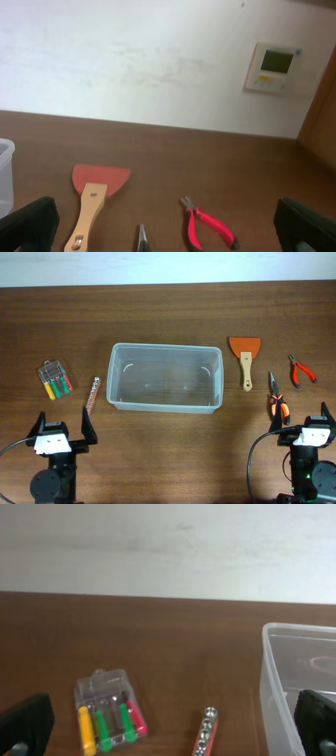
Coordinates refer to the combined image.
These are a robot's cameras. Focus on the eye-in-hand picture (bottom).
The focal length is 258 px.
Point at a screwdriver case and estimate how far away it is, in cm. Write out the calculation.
Location: (108, 710)
Opposite edges: (77, 720), (135, 697)
Size in pixels = √((135 − 77)² + (720 − 697)²) = 62 px
Physical size ≈ 7.3 cm
Depth = focal length × physical size ÷ size in pixels = 258 × 7.3 ÷ 62 = 30.4 cm
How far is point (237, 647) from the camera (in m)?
0.457
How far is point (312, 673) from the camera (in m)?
0.342
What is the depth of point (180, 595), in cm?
64.6
